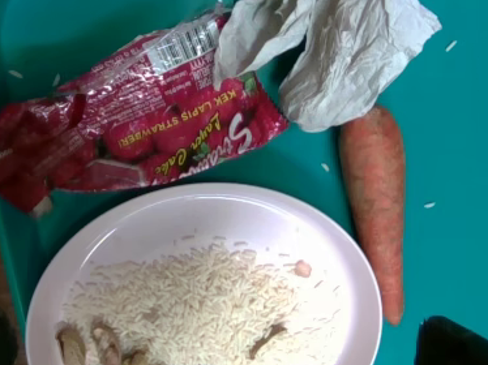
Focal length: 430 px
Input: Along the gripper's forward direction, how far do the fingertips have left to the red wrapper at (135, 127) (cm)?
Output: about 10.3 centimetres
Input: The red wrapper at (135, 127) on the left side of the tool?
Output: yep
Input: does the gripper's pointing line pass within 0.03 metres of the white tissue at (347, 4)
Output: nope
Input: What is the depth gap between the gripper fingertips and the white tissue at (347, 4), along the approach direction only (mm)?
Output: about 80 millimetres
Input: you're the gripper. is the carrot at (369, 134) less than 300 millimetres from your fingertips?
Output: yep
